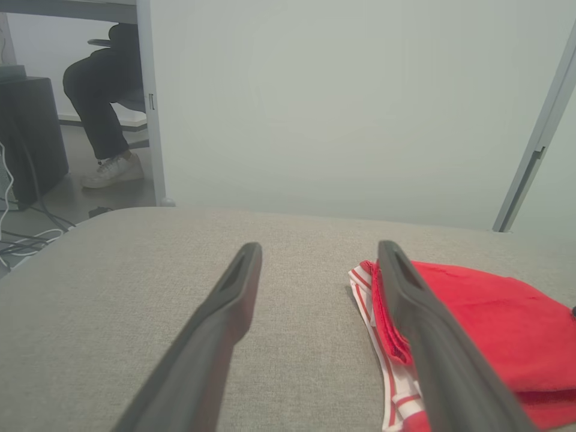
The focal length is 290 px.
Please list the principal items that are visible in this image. The image shows two gripper fingers, red fabric with white striped trim, a beige-grey surface, pale panels, cables, a dark box-like object and part of a seated person.
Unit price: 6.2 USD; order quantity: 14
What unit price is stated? The stated unit price is 6.2 USD.
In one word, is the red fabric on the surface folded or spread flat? Folded
depth of the surface at (117, 366) Roughly 232 mm.
So is the garment @ (511, 324) further from the camera than 100 mm, would you say? Yes.
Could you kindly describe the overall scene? A pair of grey gripper fingers extends over a beige-grey surface in what appears to be an indoor workspace. Pale panels stand behind the surface, and bright fabric lies on the right-hand side. At the upper left, the legs of a seated person are visible beyond the panels, near some cables on the floor.
